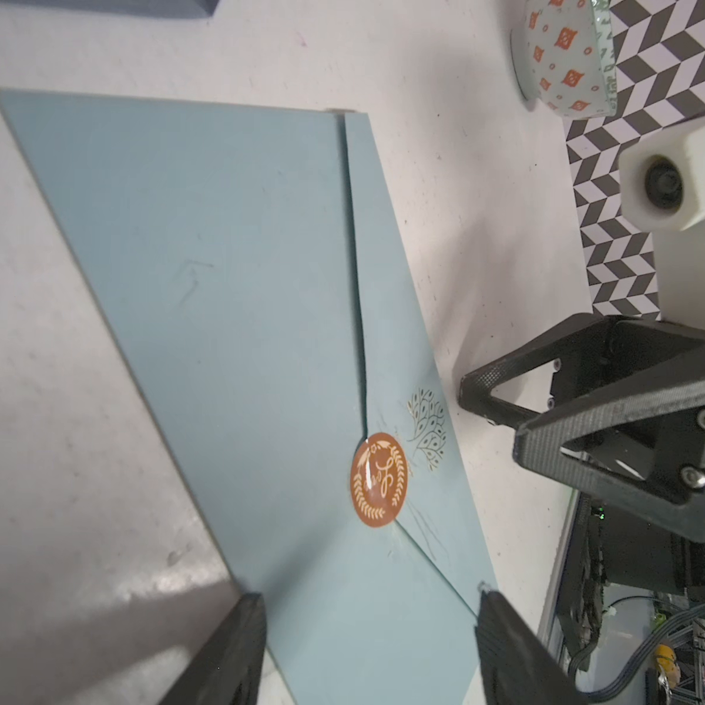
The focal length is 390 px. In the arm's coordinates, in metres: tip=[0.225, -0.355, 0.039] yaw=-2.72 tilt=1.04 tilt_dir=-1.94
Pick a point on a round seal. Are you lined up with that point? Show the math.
Round seal: at (378, 476)
Where the gripper would land if lowered straight down: (283, 581)
Gap right in the picture ≈ 0.040 m
Gap up in the picture ≈ 0.026 m
Picture right, in the arm's axes = (cos(yaw), sin(yaw)) = (cos(-2.72), sin(-2.72)) = (-0.912, -0.409)
Picture up, in the arm's axes = (-sin(yaw), cos(yaw)) = (0.409, -0.912)
Move = gap right × picture right + gap up × picture up = 0.040 × (-0.912, -0.409) + 0.026 × (0.409, -0.912) = (-0.026, -0.040) m
New position = tip + move = (0.225, -0.355) + (-0.026, -0.040) = (0.199, -0.395) m
Distance to move = √((-0.026)² + (-0.040)²) = 0.048 m
Lined up (within 0.02 m)? 0.048 ≥ 0.02, so no
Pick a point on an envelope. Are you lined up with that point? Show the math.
Envelope: at (221, 211)
Where the gripper would land if lowered straight down: (283, 581)
Gap right in the picture ≈ -0.030 m
Gap up in the picture ≈ 0.090 m
Picture right, in the arm's axes = (cos(yaw), sin(yaw)) = (cos(-2.72), sin(-2.72)) = (-0.912, -0.409)
Picture up, in the arm's axes = (-sin(yaw), cos(yaw)) = (0.409, -0.912)
Move = gap right × picture right + gap up × picture up = -0.030 × (-0.912, -0.409) + 0.090 × (0.409, -0.912) = (0.064, -0.070) m
New position = tip + move = (0.225, -0.355) + (0.064, -0.070) = (0.289, -0.425) m
Distance to move = √(0.064² + (-0.070)²) = 0.095 m
Lined up (within 0.02 m)? 0.095 ≥ 0.02, so no
